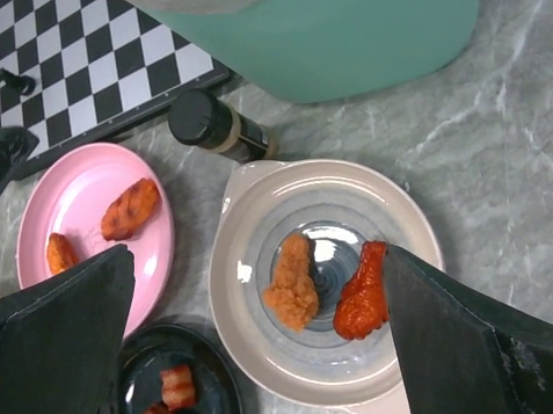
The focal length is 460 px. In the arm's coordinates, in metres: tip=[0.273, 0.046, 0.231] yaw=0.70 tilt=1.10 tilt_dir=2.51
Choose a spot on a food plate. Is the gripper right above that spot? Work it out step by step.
Food plate: at (342, 204)
Going straight down, the gripper lands at: (394, 265)
Offset right in the picture ≈ -0.038 m
Offset up in the picture ≈ 0.048 m
Picture right, in the arm's axes = (cos(yaw), sin(yaw)) = (cos(0.70), sin(0.70)) = (0.765, 0.644)
Picture up, in the arm's axes = (-sin(yaw), cos(yaw)) = (-0.644, 0.765)
Move = offset right × picture right + offset up × picture up = -0.038 × (0.765, 0.644) + 0.048 × (-0.644, 0.765) = (-0.060, 0.012) m
New position = tip + move = (0.273, 0.046) + (-0.060, 0.012) = (0.213, 0.058) m
Length of the move = √((-0.060)² + 0.012²) = 0.061 m
Lined up (within 0.02 m)? 0.061 ≥ 0.02, so no
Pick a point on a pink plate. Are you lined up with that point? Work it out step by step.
Pink plate: at (72, 196)
Going straight down, the gripper lands at: (394, 265)
Offset right in the picture ≈ -0.332 m
Offset up in the picture ≈ 0.076 m
Picture right, in the arm's axes = (cos(yaw), sin(yaw)) = (cos(0.70), sin(0.70)) = (0.765, 0.644)
Picture up, in the arm's axes = (-sin(yaw), cos(yaw)) = (-0.644, 0.765)
Move = offset right × picture right + offset up × picture up = -0.332 × (0.765, 0.644) + 0.076 × (-0.644, 0.765) = (-0.303, -0.156) m
New position = tip + move = (0.273, 0.046) + (-0.303, -0.156) = (-0.030, -0.110) m
Length of the move = √((-0.303)² + (-0.156)²) = 0.341 m
Lined up (within 0.02 m)? 0.341 ≥ 0.02, so no
